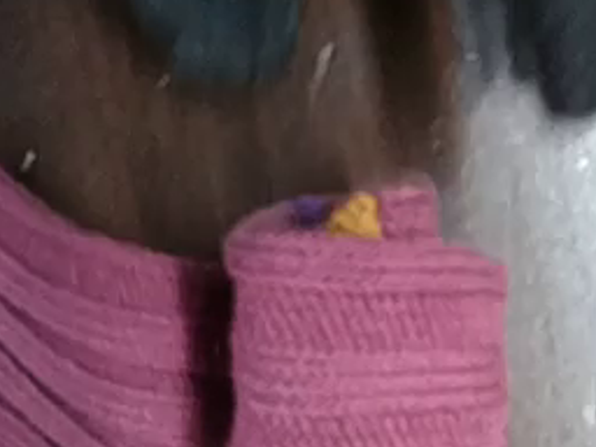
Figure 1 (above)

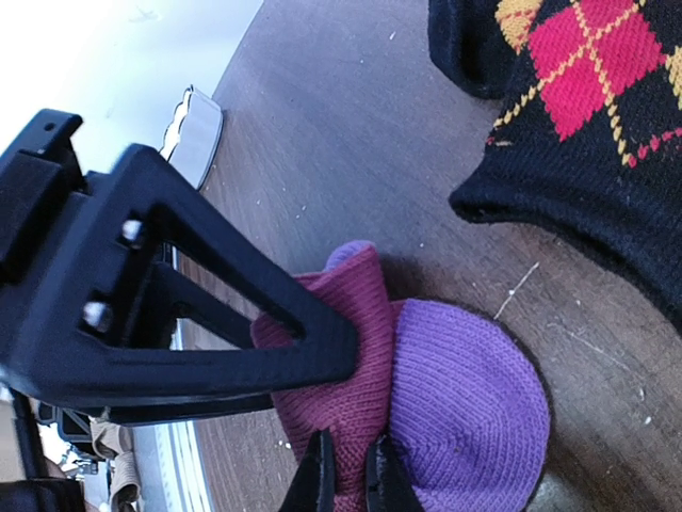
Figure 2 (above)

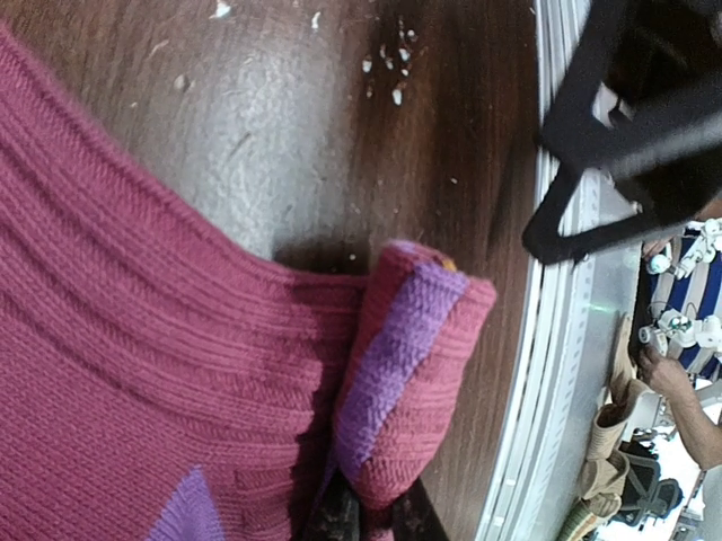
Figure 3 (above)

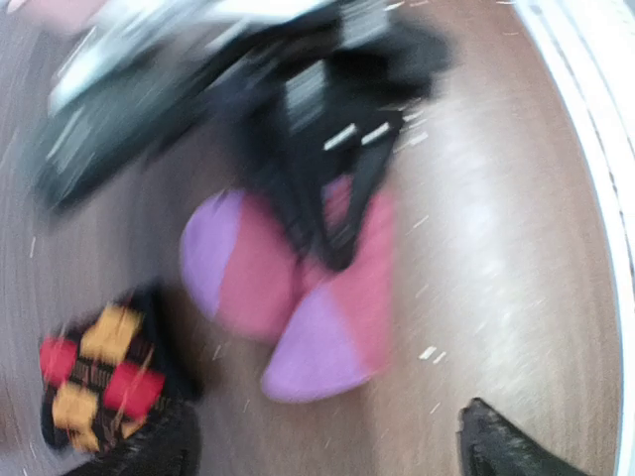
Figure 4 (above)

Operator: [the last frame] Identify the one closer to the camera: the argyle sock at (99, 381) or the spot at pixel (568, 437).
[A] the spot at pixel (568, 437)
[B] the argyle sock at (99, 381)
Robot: A
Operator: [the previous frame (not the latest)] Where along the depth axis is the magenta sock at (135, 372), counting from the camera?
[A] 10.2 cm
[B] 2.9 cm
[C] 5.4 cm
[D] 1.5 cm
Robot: C
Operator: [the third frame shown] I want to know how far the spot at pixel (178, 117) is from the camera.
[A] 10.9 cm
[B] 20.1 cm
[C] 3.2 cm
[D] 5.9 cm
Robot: D
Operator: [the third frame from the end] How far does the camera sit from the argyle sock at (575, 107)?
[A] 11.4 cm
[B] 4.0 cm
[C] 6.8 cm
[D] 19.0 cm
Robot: C
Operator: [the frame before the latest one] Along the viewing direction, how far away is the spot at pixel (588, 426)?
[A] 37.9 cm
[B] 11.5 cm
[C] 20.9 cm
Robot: A
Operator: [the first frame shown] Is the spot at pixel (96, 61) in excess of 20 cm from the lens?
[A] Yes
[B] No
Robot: B
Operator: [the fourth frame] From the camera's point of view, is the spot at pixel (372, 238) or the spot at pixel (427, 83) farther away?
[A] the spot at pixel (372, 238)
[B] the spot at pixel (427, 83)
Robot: A
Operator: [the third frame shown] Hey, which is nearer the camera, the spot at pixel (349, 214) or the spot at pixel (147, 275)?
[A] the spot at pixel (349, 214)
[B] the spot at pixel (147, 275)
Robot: B
